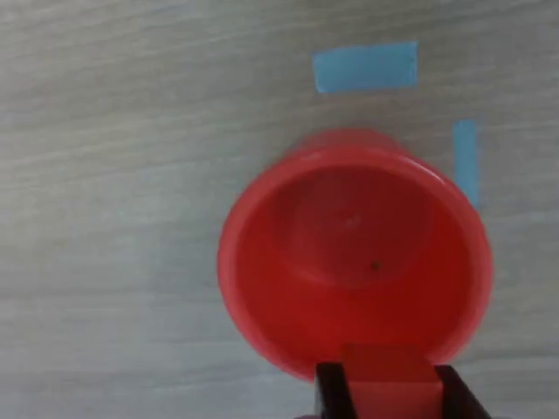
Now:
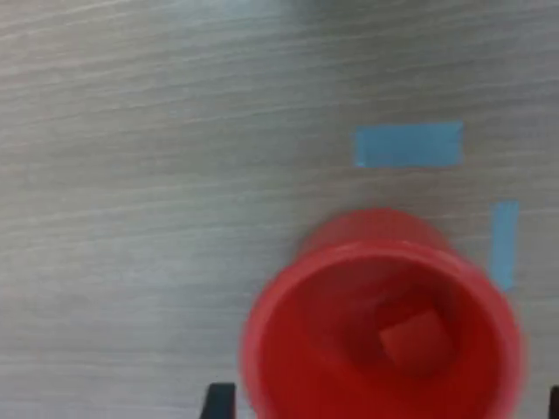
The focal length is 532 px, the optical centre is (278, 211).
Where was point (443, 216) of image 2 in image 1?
[404, 138]
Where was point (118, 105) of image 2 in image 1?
[72, 41]
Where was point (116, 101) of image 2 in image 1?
[70, 37]
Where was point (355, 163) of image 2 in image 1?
[314, 89]
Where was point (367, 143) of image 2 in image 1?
[325, 67]
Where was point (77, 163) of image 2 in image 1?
[38, 104]
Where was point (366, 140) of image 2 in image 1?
[324, 65]
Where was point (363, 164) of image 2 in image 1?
[323, 89]
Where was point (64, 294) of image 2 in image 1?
[39, 237]
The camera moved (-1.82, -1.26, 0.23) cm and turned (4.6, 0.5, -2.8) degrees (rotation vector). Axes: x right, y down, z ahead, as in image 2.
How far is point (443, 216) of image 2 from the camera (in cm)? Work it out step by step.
In image 1: (404, 138)
Lens distortion: small
Without the rotation = (404, 138) rotated by (-4.6, -0.5, 2.8) degrees = (401, 187)
Shift in x = 401 - 443 = -42 px
Pixels from centre = 401 - 278 = 123 px
Depth = (focal length * move right - pixels from centre * move ahead) / shift = (532 * (-1.82) - 123 * 0.23) / (-42) = (-968.24 - 28.29) / (-42) = -996.53 / (-42) = 23.7 cm
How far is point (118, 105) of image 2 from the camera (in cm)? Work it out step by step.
In image 1: (72, 41)
Lens distortion: small
Without the rotation = (72, 41) rotated by (-4.6, -0.5, 2.8) degrees = (79, 77)
Shift in x = 79 - 118 = -39 px
Pixels from centre = 79 - 278 = -199 px
Depth = (focal length * move right - pixels from centre * move ahead) / shift = (532 * (-1.82) - (-199) * 0.23) / (-39) = (-968.24 - (-45.77)) / (-39) = -922.47 / (-39) = 23.7 cm
